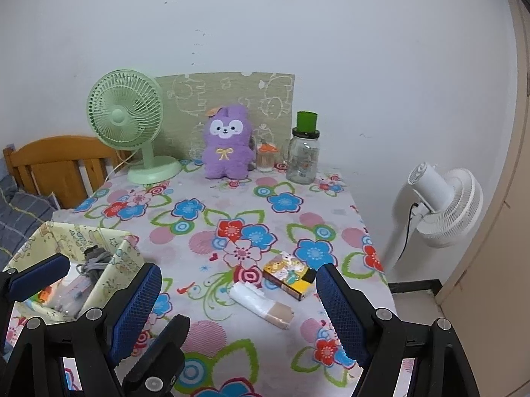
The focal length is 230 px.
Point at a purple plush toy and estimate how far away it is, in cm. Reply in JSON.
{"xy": [228, 154], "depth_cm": 60.8}
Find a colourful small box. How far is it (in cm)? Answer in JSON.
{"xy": [287, 272], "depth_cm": 32.7}
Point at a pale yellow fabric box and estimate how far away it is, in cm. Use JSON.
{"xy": [54, 238], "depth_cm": 31.5}
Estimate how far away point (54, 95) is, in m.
0.672
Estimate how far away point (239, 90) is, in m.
0.639
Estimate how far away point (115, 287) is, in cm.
24.0
